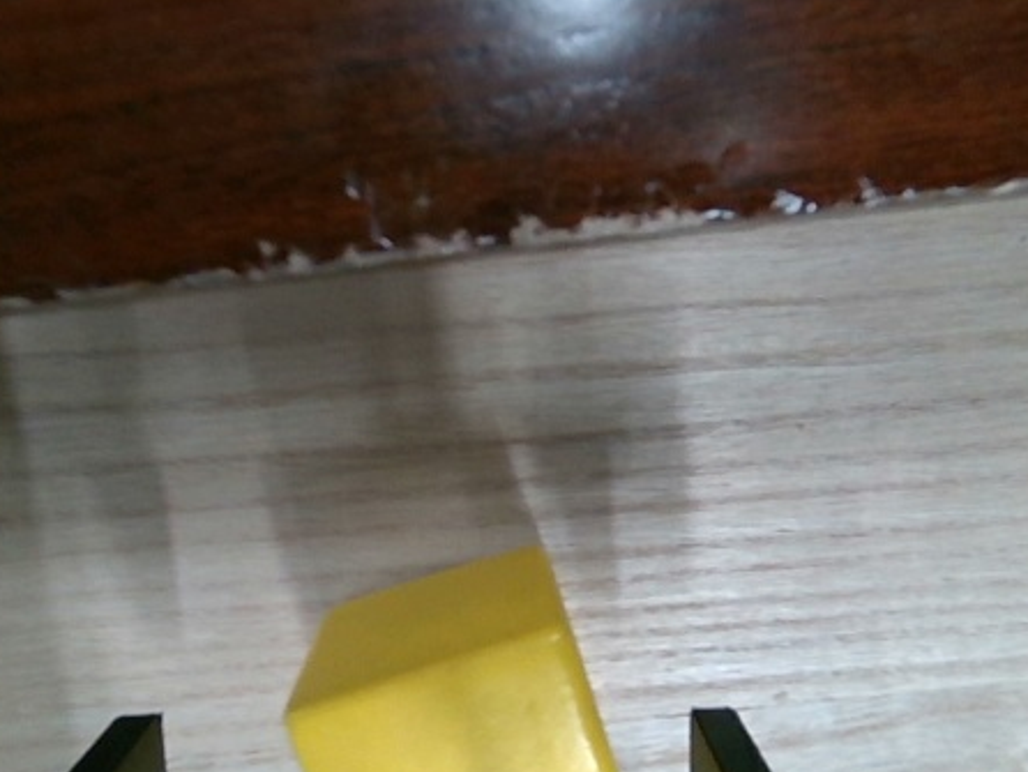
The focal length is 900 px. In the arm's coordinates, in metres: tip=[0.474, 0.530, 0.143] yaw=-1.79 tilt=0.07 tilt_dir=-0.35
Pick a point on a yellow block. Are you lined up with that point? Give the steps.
Yellow block: pixel (443, 720)
Spot straight below the gripper: (428, 726)
Offset right in the picture ≈ 0.004 m
Offset up in the picture ≈ 0.009 m
Picture right, in the arm's axes = (cos(yaw), sin(yaw)) = (cos(-1.79), sin(-1.79)) = (-0.217, -0.976)
Picture up, in the arm's axes = (-sin(yaw), cos(yaw)) = (0.976, -0.217)
Move = offset right × picture right + offset up × picture up = 0.004 × (-0.217, -0.976) + 0.009 × (0.976, -0.217) = (0.008, -0.006) m
New position = tip + move = (0.474, 0.530) + (0.008, -0.006) = (0.482, 0.524) m
Length of the move = √(0.008² + (-0.006)²) = 0.010 m
Lined up (within 0.02 m)? 0.010 < 0.02, so yes
